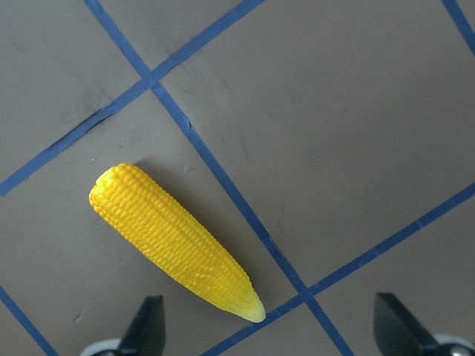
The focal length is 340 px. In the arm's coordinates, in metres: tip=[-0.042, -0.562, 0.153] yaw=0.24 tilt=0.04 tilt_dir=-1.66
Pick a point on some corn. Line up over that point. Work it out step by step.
Corn: pixel (126, 196)
Spot straight below the gripper: (255, 218)
Offset right in the picture ≈ -0.101 m
Offset up in the picture ≈ 0.030 m
Picture right, in the arm's axes = (cos(yaw), sin(yaw)) = (cos(0.24), sin(0.24)) = (0.971, 0.238)
Picture up, in the arm's axes = (-sin(yaw), cos(yaw)) = (-0.238, 0.971)
Move = offset right × picture right + offset up × picture up = -0.101 × (0.971, 0.238) + 0.030 × (-0.238, 0.971) = (-0.105, 0.005) m
Target = tip + move = (-0.042, -0.562) + (-0.105, 0.005) = (-0.147, -0.557) m
Distance to move = √((-0.105)² + 0.005²) = 0.105 m
Lined up to begin with (within 0.02 m)? 0.105 ≥ 0.02, so no
